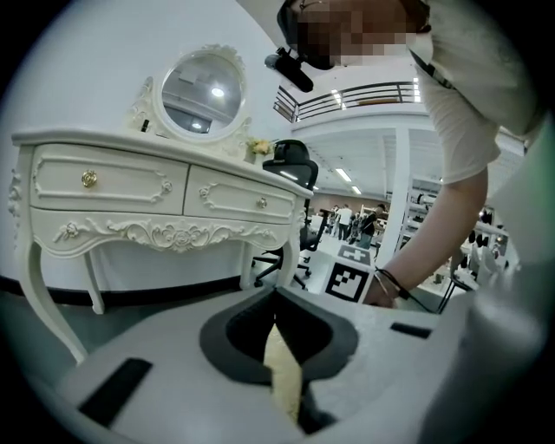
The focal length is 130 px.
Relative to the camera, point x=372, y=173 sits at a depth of 3877 millimeters.
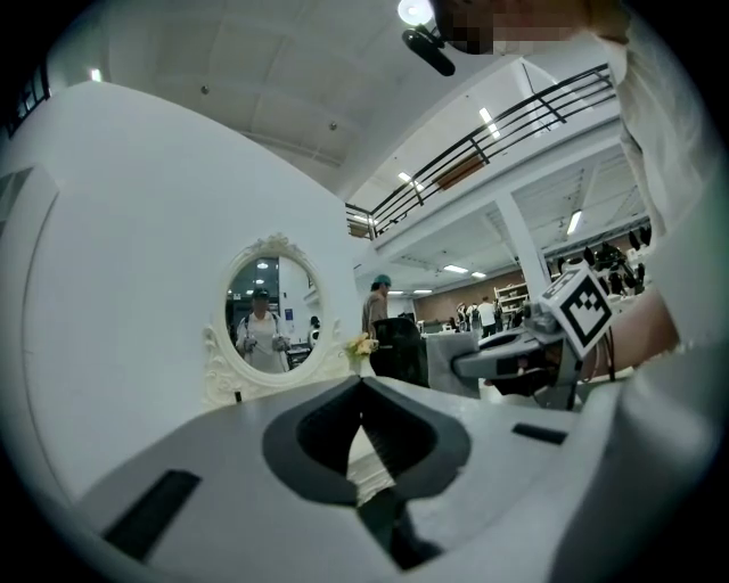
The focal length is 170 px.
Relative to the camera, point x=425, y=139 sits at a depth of 3157 millimeters.
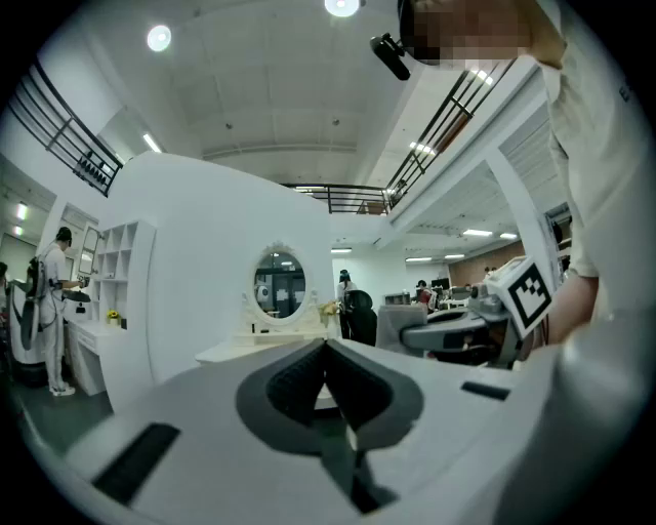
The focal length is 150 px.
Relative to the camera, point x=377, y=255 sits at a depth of 4626 millimeters.
